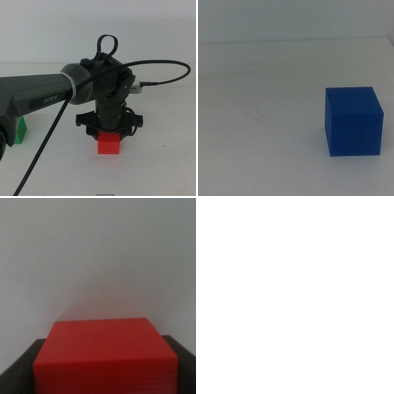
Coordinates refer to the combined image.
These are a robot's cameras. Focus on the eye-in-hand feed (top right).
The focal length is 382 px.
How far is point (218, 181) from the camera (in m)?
0.355
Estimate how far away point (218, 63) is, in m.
0.592
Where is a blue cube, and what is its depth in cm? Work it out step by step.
Location: (353, 120)
Edge pixels: (353, 88), (355, 155)
Size in pixels = sqrt((355 - 353)**2 + (155 - 88)**2) = 67 px
True size ~ 6.8 cm
Depth = focal length * true size / size in pixels = 382 * 6.8 / 67 = 38.8 cm
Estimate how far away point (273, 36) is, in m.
0.662
